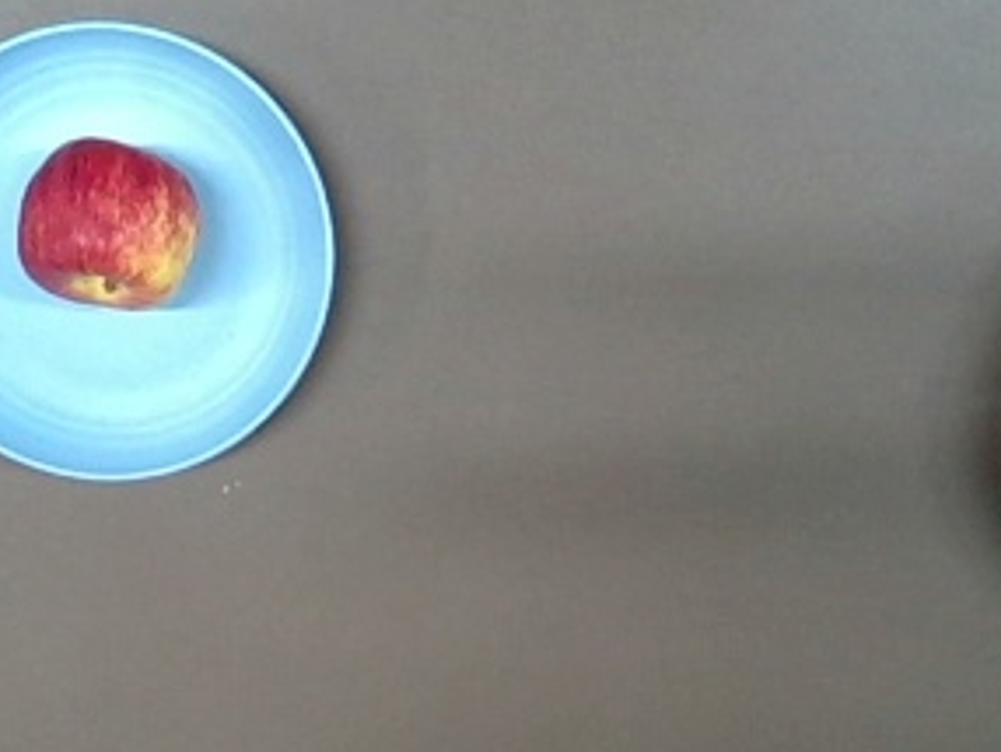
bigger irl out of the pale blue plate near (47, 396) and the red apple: the pale blue plate
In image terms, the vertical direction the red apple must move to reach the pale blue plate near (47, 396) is down.
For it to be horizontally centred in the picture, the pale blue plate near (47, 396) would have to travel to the right.
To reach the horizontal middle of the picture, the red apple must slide right.
